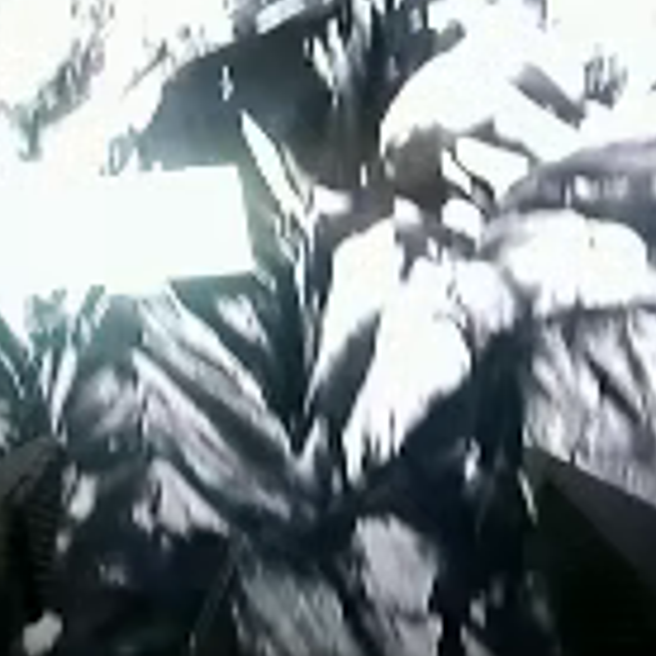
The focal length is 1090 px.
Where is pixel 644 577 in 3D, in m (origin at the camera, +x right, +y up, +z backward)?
(0.036, -0.028, -0.126)

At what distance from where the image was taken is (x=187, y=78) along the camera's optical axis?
30.9 cm

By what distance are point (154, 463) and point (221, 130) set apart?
11.0 cm

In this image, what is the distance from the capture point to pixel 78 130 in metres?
0.32

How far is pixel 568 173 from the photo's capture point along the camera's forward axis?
30.4 cm

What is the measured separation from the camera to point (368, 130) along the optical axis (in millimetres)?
308

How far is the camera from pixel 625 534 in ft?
0.44

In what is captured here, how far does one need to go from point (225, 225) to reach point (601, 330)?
0.11m

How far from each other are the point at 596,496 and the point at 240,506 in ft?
0.71

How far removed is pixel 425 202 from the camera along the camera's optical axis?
31.2 centimetres

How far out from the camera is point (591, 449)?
32.9 cm

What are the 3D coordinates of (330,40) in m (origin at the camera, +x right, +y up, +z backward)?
(0.001, 0.079, -0.300)

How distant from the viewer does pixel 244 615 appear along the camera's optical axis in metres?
0.36

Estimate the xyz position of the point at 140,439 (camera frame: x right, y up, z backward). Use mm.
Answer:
(-60, -36, -348)

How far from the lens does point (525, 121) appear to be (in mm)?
301

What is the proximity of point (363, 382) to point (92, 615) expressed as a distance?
12.9cm

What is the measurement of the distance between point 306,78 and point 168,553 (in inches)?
6.38

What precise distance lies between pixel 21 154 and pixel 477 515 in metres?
0.18
